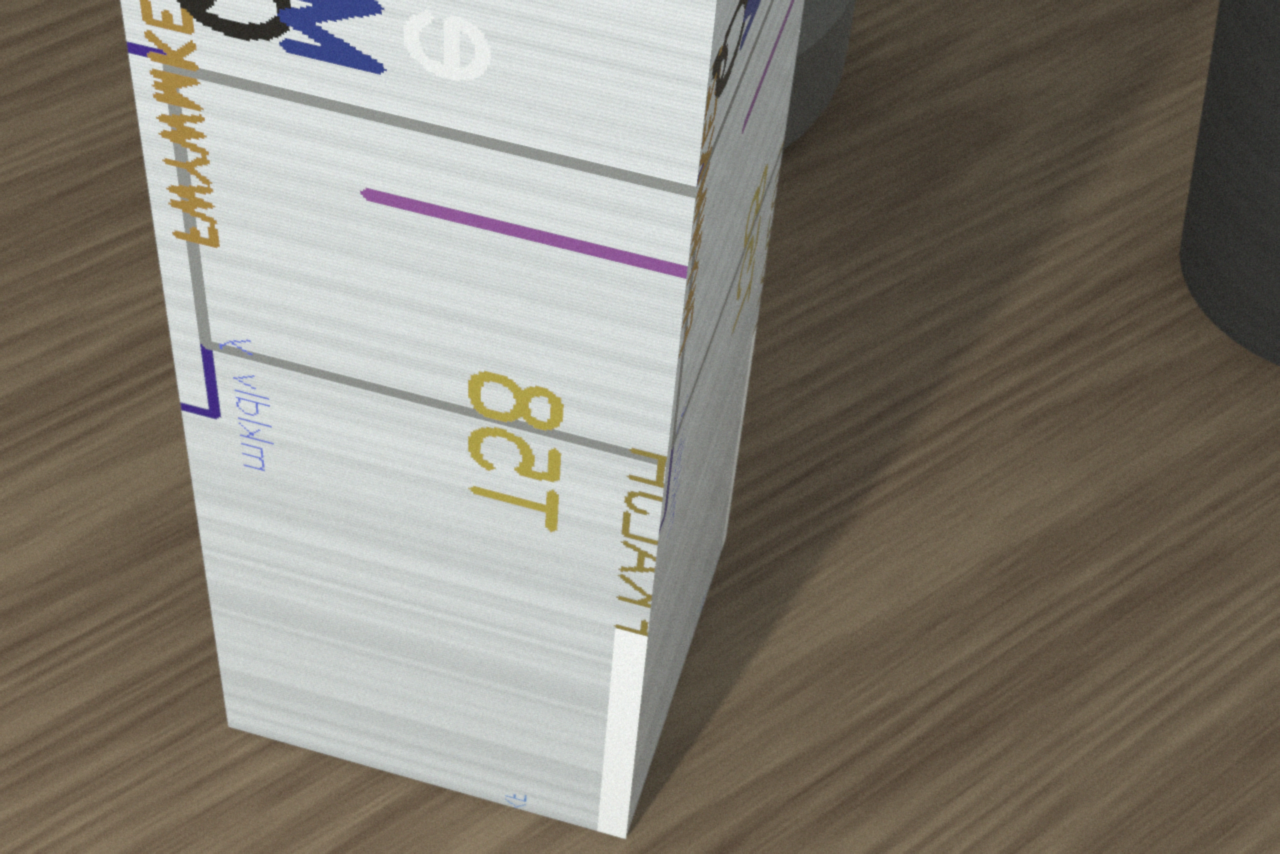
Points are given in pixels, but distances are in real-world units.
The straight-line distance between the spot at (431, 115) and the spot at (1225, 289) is 25 centimeters.
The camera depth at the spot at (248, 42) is 27 centimeters.
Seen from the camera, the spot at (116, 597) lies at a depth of 41 centimeters.
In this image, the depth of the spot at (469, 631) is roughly 35 centimeters.
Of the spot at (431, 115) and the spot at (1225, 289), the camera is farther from the spot at (1225, 289).
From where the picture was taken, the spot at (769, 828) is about 38 centimeters away.
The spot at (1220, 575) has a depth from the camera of 43 centimeters.
